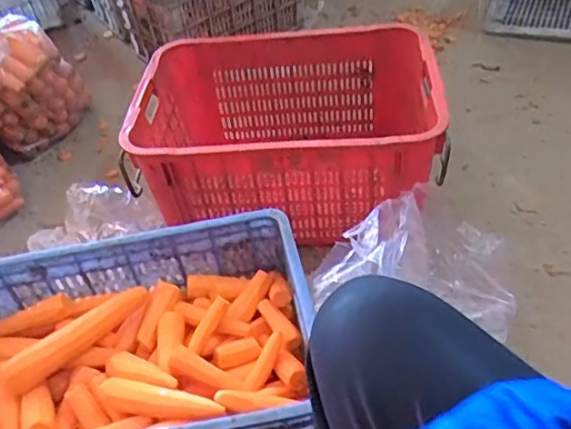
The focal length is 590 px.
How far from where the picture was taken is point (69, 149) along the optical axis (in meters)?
1.69

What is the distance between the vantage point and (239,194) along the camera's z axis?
45.55 inches

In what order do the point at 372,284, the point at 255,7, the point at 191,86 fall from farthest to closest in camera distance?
1. the point at 255,7
2. the point at 191,86
3. the point at 372,284

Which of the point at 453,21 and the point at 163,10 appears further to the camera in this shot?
the point at 453,21

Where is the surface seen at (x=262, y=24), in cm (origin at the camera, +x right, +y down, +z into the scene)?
(-8.4, -68.6, 212.8)

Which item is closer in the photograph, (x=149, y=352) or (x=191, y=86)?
(x=149, y=352)

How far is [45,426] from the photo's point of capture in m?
0.82

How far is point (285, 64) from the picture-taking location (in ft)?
4.73

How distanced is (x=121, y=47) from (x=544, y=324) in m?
1.84

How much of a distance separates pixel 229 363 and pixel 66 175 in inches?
37.10

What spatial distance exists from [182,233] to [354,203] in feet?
1.22

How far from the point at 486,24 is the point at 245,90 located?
1.23 m

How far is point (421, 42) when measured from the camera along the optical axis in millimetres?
1345

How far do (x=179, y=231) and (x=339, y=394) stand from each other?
0.53 metres

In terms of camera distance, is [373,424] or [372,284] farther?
[372,284]

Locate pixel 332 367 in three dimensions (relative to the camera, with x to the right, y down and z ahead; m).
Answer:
(0.040, 0.130, 0.497)

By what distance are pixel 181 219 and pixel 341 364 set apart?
78.3 cm

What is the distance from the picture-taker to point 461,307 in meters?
1.04

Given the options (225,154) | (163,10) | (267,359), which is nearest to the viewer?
(267,359)

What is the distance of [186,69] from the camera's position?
144.3 cm

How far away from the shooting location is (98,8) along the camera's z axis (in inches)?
93.26

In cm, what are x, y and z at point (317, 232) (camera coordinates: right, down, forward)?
(6.8, 3.7, 123.3)

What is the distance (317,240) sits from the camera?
4.088 feet
